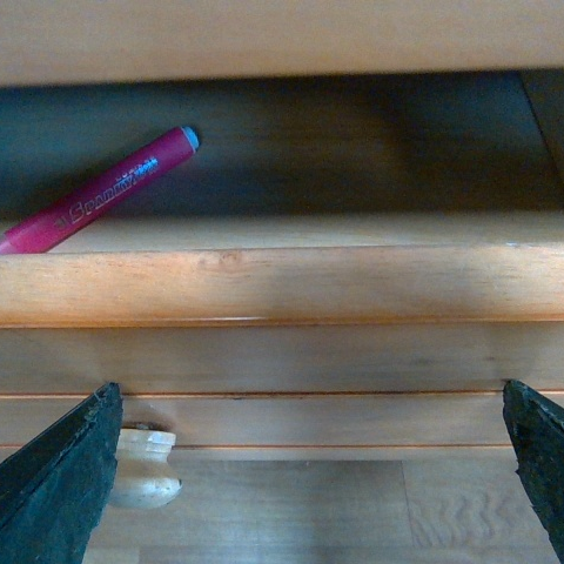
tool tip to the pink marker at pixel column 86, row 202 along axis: 5 inches
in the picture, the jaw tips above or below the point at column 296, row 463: above
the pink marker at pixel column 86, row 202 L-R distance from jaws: left by 4 inches
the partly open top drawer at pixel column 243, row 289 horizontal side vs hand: left
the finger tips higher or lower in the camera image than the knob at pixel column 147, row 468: higher
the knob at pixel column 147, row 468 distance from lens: 4 inches
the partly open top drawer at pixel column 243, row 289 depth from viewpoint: 3 inches
